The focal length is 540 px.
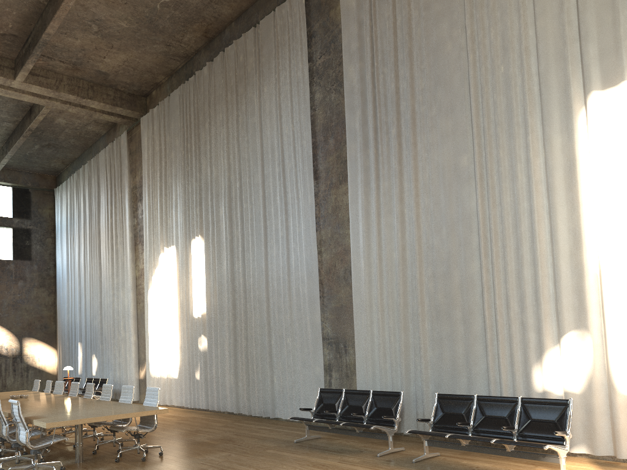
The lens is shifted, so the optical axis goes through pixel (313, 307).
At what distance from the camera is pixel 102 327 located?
18667 millimetres

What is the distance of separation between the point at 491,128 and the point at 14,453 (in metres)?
8.99

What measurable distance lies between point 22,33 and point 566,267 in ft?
44.1

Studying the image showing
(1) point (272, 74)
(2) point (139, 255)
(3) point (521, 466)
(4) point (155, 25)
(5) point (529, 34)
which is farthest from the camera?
(2) point (139, 255)

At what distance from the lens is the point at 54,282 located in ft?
76.3

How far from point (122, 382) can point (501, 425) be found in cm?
1364

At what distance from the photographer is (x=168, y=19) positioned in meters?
12.7

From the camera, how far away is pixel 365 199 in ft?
30.6

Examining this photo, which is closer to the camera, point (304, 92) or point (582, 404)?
point (582, 404)

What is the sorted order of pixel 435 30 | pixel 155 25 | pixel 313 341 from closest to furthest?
pixel 435 30 → pixel 313 341 → pixel 155 25

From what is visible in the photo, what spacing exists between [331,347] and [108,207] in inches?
461

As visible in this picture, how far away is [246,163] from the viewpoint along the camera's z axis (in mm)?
12112

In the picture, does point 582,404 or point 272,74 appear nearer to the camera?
point 582,404

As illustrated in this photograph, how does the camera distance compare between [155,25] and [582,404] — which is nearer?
[582,404]

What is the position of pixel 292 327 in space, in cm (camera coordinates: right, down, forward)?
(-41, 39, 1080)

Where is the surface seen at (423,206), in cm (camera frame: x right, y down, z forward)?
(172, -158, 842)

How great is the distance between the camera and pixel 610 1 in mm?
6398

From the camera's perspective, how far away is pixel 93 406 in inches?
327

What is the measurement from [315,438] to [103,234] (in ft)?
42.7

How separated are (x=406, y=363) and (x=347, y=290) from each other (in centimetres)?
196

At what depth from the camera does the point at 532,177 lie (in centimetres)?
703

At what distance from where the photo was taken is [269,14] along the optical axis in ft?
37.7

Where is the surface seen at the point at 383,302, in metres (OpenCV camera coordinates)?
(1.17, -0.09, 8.99)
